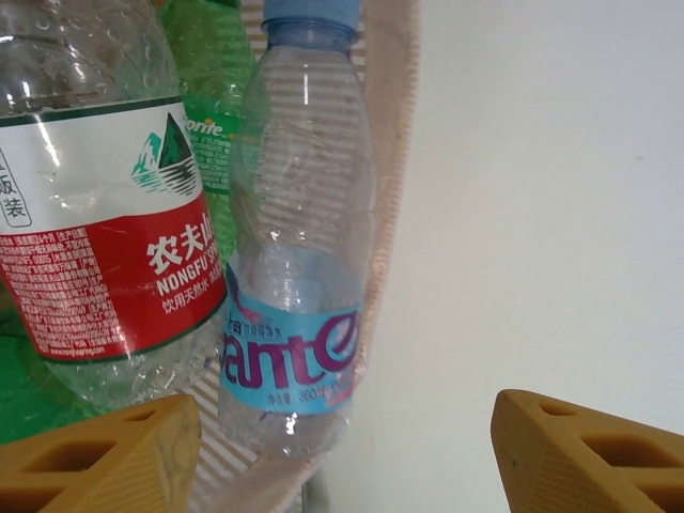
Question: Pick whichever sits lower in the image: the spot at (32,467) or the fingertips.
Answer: the spot at (32,467)

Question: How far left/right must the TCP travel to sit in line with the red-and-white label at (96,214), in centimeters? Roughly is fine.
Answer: left 6 centimeters

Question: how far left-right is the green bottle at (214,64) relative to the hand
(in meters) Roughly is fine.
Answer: left 0.05 meters

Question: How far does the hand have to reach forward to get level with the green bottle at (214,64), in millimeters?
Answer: 100 millimeters

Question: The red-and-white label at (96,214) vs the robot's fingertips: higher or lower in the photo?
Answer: higher

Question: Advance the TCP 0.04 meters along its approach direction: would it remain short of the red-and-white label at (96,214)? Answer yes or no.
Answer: no

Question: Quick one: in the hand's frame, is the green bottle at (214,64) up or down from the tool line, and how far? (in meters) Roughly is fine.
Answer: up 0.07 meters

